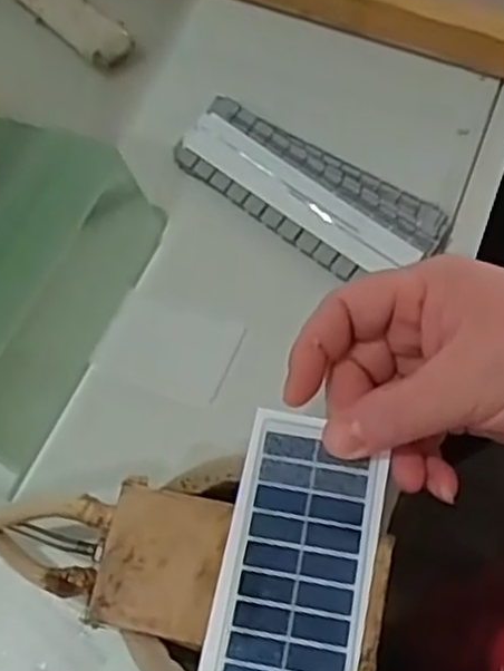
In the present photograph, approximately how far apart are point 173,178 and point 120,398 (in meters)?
0.12

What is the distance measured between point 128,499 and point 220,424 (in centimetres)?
6.9

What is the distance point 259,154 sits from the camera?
40.6cm

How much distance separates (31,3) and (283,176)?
180mm

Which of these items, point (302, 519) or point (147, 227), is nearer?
point (302, 519)

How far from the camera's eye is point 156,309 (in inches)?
14.88

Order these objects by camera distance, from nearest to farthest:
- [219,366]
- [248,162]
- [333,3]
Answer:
[219,366] → [248,162] → [333,3]

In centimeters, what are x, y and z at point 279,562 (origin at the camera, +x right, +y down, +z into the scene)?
(1.0, 7.9, 27.9)

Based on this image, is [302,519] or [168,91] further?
[168,91]

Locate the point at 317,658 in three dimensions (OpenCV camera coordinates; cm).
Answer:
(2.2, 10.7, 26.2)

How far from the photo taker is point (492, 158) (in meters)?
0.47

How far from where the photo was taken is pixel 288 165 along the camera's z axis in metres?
0.40

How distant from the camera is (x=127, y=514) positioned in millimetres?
291

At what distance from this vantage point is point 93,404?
0.36 m

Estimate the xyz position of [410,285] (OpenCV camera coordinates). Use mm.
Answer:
(58, -18, 298)

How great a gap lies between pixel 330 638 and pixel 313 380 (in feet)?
0.31

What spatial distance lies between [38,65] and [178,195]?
0.380 ft

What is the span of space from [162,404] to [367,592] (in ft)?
0.43

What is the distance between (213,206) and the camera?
0.41m

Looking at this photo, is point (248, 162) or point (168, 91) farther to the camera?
point (168, 91)

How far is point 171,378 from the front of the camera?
36.5 centimetres

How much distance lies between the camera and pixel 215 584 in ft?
0.91

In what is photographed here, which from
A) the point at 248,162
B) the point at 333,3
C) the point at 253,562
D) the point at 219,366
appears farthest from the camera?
the point at 333,3
